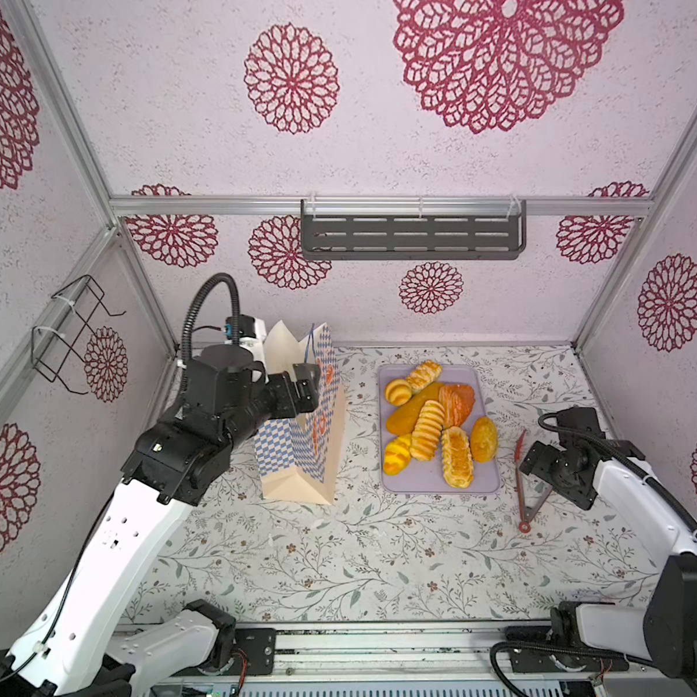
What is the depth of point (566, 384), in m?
1.152
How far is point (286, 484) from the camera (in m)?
0.921
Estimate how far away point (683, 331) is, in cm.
90.4
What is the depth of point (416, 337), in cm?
127.9
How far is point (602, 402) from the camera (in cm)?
117.3
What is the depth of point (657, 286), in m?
0.983
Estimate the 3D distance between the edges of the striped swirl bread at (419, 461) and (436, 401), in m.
0.145
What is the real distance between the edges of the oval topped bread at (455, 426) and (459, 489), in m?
0.145
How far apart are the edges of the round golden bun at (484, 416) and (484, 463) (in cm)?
10.8
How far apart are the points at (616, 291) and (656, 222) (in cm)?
19.0
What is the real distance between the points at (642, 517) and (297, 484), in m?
0.620
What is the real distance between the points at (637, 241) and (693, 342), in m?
0.274
